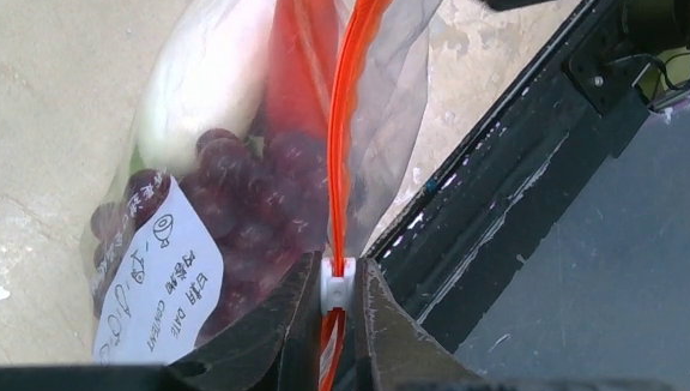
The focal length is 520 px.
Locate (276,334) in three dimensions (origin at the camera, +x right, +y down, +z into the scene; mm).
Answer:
(-12, 23, 89)

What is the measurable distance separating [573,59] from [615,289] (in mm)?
235

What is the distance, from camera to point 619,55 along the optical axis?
48.6cm

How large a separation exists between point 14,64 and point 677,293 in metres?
0.639

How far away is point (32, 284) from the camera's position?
34.7 cm

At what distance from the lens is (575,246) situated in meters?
0.492

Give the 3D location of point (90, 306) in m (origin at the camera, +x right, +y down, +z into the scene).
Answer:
(-0.172, 0.075, 0.359)

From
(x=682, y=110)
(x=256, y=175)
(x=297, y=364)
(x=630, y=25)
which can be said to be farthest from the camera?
(x=682, y=110)

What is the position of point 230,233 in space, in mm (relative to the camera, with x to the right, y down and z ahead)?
(-42, 14, 191)

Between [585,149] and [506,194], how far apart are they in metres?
0.100

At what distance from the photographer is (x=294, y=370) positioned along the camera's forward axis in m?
0.072

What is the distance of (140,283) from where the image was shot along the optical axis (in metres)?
0.200

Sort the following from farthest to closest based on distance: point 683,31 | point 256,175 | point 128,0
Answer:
point 683,31 > point 128,0 > point 256,175

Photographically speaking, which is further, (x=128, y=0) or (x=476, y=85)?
(x=476, y=85)

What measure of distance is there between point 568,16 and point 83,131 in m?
0.427

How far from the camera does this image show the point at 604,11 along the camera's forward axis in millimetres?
480

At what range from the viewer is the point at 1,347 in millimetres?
344

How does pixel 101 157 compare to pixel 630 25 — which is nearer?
pixel 101 157

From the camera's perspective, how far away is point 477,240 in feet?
1.495

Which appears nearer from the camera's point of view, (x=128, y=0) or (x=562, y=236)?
(x=128, y=0)

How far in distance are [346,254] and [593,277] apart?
441 mm

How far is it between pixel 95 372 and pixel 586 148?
0.521 metres

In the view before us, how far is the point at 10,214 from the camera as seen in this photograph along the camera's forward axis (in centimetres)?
33.9
